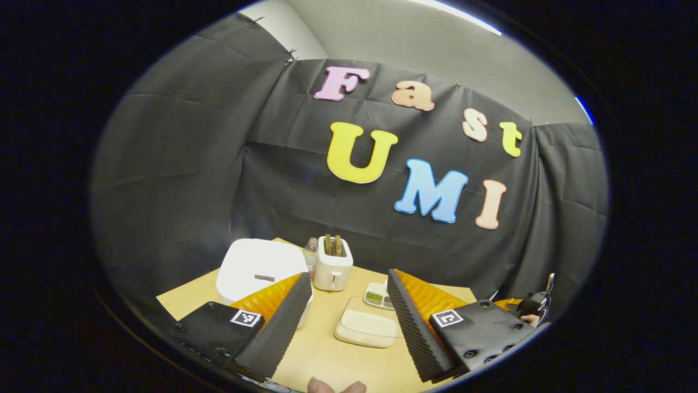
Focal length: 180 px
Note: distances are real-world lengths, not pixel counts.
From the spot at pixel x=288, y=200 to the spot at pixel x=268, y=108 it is 71.5 centimetres.
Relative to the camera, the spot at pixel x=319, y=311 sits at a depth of 49.4 centimetres.
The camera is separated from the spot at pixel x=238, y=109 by 74.1 centimetres.
